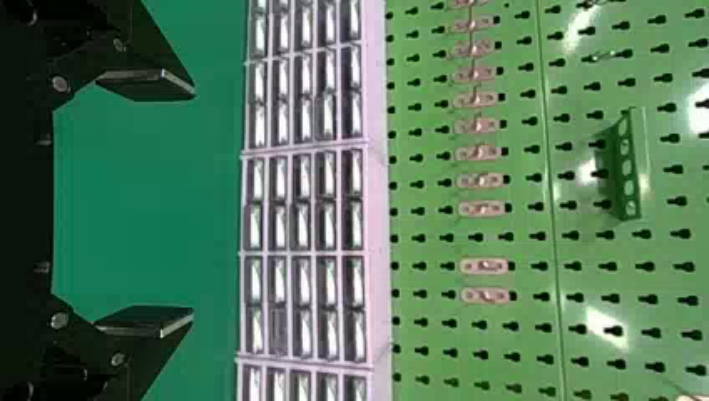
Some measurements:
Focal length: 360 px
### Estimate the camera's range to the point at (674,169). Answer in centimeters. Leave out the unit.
55.7

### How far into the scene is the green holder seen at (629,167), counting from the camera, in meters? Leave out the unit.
0.530

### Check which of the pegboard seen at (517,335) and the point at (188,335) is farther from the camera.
pegboard seen at (517,335)

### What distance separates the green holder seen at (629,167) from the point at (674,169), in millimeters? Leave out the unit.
95

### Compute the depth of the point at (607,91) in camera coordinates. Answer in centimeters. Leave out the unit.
58.9

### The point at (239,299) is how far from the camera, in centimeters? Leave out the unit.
58.2

